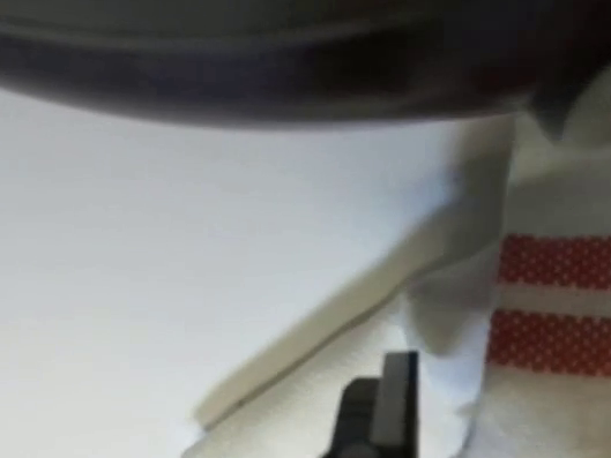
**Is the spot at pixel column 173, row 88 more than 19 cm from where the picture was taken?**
no

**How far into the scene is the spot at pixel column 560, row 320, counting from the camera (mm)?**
Depth: 162 mm.

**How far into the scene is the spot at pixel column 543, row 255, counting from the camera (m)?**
I'd estimate 0.163 m.

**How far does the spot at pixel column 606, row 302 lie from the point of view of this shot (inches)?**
Approximately 6.2 in.

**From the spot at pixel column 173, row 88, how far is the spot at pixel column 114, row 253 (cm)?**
roughly 10.0 cm

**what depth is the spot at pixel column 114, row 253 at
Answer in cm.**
Roughly 21.3 cm from the viewpoint.

